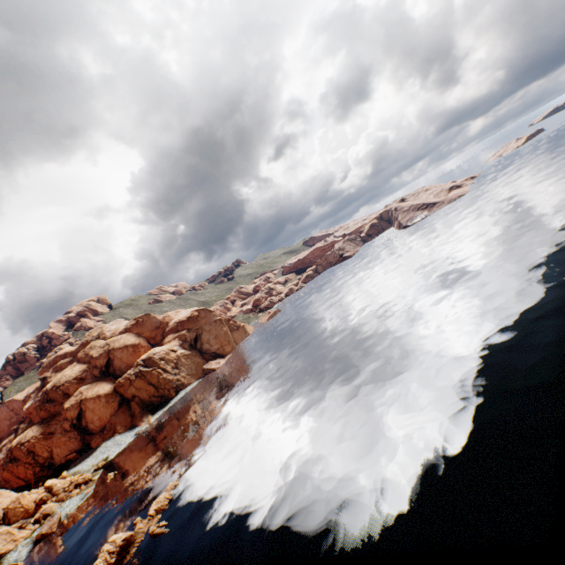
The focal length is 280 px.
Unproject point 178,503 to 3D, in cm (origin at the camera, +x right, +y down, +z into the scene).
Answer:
(-1396, 2977, 3803)

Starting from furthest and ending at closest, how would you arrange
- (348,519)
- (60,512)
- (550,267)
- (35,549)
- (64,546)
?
(60,512), (35,549), (64,546), (550,267), (348,519)

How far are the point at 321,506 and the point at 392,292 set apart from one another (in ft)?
156

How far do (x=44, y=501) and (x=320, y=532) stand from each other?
2627 inches

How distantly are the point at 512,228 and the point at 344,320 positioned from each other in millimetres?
39225

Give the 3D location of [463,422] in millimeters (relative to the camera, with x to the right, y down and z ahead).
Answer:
(16135, 12445, 25125)

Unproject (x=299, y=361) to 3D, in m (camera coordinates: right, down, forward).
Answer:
(3.56, 16.33, 58.38)

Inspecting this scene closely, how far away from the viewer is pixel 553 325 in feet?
96.4

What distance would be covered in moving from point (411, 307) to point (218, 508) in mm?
42219

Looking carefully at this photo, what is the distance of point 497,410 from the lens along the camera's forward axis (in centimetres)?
2433

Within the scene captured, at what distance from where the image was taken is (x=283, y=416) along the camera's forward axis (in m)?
42.9

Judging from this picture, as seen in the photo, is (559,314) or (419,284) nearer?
(559,314)

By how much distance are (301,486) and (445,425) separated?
15427 millimetres

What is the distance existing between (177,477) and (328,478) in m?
29.2

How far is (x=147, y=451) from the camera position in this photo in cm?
6088

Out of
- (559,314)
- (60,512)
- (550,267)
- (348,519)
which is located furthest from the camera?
(60,512)

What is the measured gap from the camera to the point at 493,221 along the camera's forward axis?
6906 cm

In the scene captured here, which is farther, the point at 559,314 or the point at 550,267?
the point at 550,267

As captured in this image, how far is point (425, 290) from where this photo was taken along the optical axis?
2174 inches

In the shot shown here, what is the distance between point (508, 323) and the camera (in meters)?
33.3

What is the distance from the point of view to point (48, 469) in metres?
79.0

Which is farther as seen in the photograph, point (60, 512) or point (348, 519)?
point (60, 512)

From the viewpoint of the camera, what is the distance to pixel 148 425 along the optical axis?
77125mm
